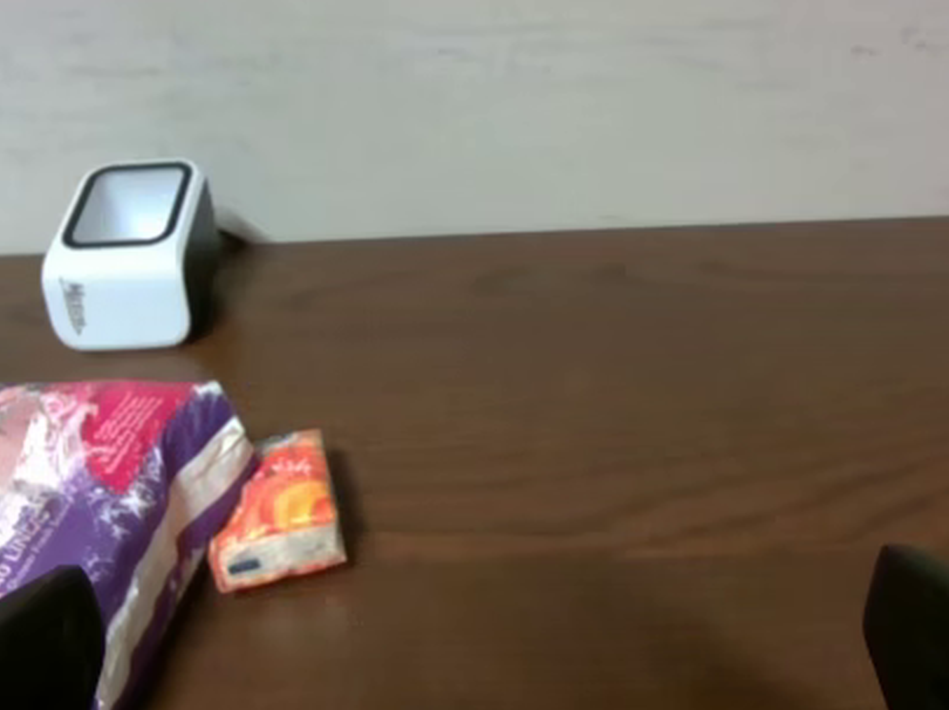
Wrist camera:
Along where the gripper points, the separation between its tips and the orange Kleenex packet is 166 mm.
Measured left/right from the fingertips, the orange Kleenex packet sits 75 mm left.
